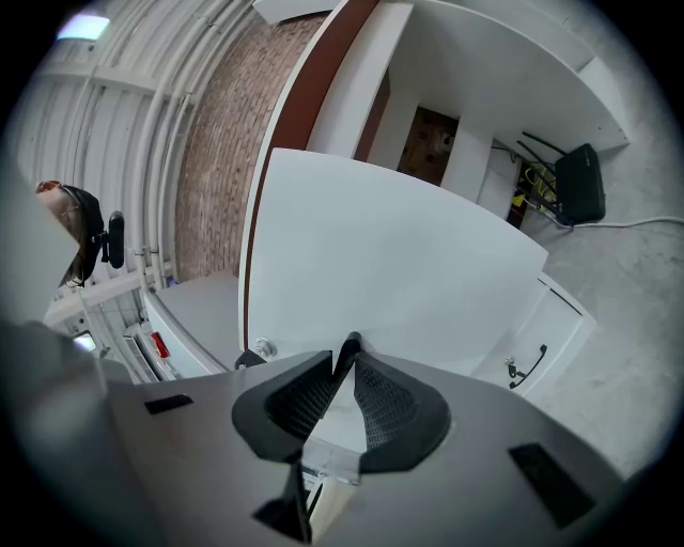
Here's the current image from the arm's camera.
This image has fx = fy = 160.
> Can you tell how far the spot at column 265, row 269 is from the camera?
roughly 10.6 cm
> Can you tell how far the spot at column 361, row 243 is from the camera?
roughly 9.4 cm
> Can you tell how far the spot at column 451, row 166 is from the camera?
roughly 46.9 cm
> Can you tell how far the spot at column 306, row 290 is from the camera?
roughly 10.5 cm
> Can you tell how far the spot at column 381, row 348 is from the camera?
roughly 10.3 cm
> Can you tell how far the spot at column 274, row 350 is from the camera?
roughly 11.7 cm
